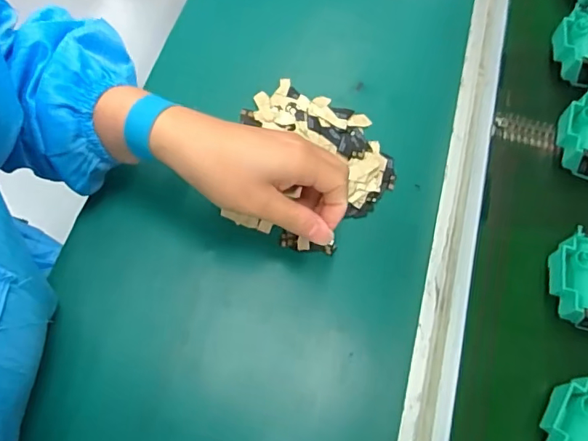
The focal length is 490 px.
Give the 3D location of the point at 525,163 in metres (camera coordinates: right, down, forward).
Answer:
(0.215, -0.054, 0.471)

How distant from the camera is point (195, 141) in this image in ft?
1.062

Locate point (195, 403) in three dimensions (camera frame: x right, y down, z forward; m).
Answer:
(-0.101, 0.184, 0.496)

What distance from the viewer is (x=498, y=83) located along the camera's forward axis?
19.87 inches

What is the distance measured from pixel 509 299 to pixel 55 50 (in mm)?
410

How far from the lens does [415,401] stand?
38.2 centimetres

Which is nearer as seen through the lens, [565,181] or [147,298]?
[565,181]

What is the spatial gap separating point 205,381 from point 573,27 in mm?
516

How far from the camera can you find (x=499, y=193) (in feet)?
1.531

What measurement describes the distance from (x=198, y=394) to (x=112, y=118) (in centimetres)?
30.3

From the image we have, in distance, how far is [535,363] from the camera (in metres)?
0.411

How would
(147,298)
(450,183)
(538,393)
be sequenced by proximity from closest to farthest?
1. (538,393)
2. (450,183)
3. (147,298)

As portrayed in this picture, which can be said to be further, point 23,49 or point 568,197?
point 568,197

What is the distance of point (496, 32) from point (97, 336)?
1.730 feet

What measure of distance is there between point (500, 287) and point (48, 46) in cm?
40.9

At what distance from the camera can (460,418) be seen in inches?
15.98

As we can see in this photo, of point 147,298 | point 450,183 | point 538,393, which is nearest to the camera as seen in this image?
point 538,393

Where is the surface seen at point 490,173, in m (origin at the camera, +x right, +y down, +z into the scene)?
(0.185, -0.046, 0.474)

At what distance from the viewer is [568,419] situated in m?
0.363

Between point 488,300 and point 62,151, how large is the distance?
14.42 inches

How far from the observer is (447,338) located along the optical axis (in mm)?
397

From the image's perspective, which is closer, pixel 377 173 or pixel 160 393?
pixel 377 173

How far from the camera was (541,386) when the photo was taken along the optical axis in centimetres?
40.2
